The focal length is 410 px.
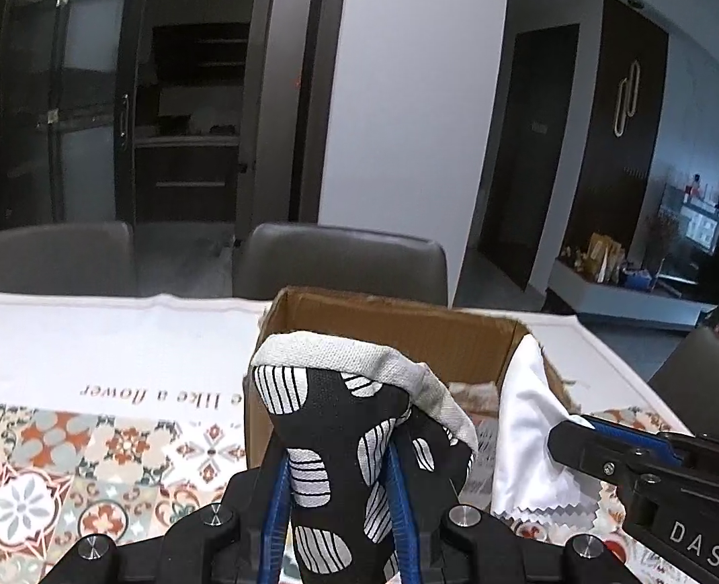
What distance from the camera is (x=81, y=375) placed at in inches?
16.53

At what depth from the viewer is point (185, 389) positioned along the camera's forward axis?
0.435m

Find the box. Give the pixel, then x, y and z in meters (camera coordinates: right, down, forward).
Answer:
(412, 328), at (0.048, 0.033, 0.376)

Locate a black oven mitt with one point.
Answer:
(338, 449)

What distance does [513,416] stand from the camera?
0.536 feet

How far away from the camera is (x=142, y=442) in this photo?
0.350 m

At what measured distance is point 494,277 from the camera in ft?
10.163

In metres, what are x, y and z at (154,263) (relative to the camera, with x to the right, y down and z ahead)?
(-1.300, -0.203, 2.404)

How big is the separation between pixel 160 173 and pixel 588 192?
311.0 cm

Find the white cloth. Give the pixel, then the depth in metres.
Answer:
(533, 435), 0.161 metres

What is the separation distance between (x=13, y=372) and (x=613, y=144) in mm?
2979

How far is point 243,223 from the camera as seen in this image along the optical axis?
1.646 metres

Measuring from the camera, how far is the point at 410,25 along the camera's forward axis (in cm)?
118.4

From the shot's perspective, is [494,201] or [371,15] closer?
[371,15]

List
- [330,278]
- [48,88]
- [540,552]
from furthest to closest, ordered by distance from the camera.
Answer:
[48,88], [330,278], [540,552]

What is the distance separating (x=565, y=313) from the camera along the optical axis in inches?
95.20

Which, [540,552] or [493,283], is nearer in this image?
[540,552]

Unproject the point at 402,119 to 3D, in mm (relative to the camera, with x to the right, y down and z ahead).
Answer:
(151, -591, 1323)

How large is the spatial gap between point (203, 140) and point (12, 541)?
316.9 cm

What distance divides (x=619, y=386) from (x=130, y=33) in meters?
1.716
